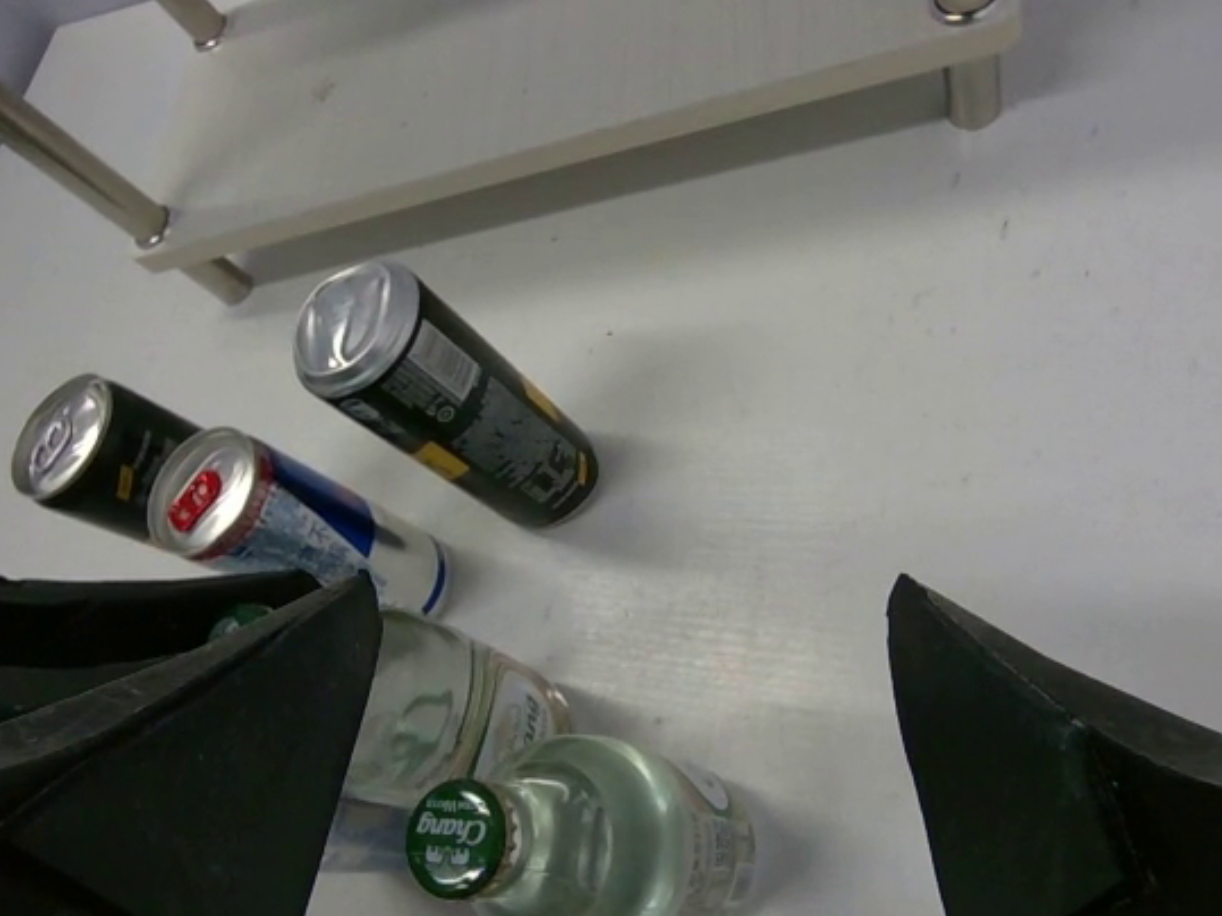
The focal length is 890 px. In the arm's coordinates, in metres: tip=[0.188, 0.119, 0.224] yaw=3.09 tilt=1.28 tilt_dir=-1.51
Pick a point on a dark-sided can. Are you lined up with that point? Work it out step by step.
Dark-sided can: at (89, 452)
Spot straight below the gripper: (864, 744)
Offset right in the picture ≈ -0.262 m
Offset up in the picture ≈ 0.103 m
Picture right, in the arm's axes = (cos(yaw), sin(yaw)) = (cos(3.09), sin(3.09)) = (-0.999, 0.052)
Picture up, in the arm's axes = (-sin(yaw), cos(yaw)) = (-0.052, -0.999)
Move = offset right · picture right + offset up · picture up = -0.262 · (-0.999, 0.052) + 0.103 · (-0.052, -0.999) = (0.256, -0.117) m
Target = tip + move = (0.188, 0.119) + (0.256, -0.117) = (0.444, 0.002) m
Distance to move = √(0.256² + (-0.117)²) = 0.281 m
Lined up (within 0.02 m)? 0.281 ≥ 0.02, so no
